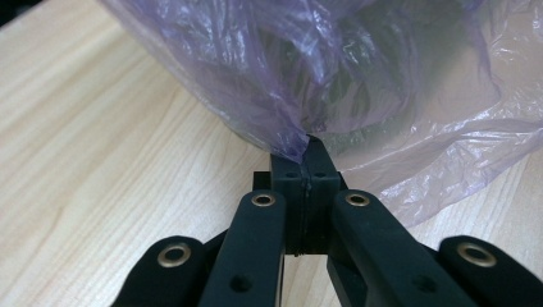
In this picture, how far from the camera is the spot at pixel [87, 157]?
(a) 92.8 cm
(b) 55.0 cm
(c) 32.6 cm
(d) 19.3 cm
d
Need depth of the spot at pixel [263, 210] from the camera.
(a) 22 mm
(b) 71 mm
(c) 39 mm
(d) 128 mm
b
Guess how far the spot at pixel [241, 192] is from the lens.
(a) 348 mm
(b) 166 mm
b
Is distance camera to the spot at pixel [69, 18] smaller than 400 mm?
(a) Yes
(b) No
a
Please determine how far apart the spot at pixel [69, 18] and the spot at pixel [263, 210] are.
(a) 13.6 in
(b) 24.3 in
a
